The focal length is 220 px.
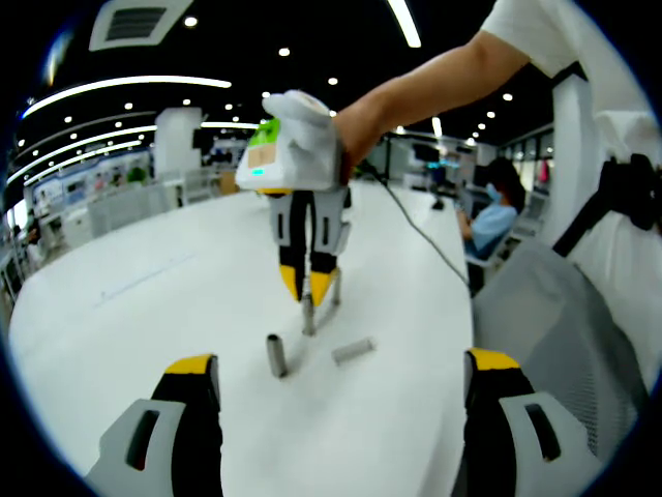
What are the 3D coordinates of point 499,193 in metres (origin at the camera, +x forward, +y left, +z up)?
(0.870, -0.821, 0.309)

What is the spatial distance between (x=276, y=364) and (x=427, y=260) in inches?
16.27

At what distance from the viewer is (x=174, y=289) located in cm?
31.3

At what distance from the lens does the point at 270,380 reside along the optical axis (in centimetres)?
19.6

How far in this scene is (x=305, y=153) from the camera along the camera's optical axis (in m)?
0.138

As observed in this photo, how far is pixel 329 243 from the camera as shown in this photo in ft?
0.680

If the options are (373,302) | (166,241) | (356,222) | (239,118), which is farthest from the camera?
(239,118)

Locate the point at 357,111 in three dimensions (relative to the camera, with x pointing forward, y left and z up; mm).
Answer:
(184, -19, 140)

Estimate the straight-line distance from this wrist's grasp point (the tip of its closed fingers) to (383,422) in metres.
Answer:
0.114

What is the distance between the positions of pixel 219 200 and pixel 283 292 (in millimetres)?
939

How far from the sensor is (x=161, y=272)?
354 mm

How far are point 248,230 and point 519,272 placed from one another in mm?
656

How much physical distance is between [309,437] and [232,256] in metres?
0.404

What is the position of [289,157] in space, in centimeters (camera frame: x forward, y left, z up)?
(13.1, 3.2, 6.2)

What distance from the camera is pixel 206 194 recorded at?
2.595m

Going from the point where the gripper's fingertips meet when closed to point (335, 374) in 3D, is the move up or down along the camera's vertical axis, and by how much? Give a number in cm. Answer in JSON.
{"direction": "down", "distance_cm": 7.1}

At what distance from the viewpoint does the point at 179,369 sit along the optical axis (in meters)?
0.068

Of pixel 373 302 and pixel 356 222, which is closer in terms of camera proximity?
pixel 373 302

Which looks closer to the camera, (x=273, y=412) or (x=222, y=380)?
(x=273, y=412)

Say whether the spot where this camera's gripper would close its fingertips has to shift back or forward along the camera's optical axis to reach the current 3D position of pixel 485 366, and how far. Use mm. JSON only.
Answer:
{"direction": "back", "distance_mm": 41}

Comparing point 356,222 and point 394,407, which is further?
point 356,222

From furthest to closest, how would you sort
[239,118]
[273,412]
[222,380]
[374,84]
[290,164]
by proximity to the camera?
[239,118], [374,84], [222,380], [273,412], [290,164]

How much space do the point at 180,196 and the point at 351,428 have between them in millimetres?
3108

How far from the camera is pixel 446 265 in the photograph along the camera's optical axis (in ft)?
1.543

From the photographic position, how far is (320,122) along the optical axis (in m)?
0.122

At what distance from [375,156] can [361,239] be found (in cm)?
508.8

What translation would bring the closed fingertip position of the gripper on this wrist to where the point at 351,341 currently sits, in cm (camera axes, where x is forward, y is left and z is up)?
(14.4, -1.3, -5.0)
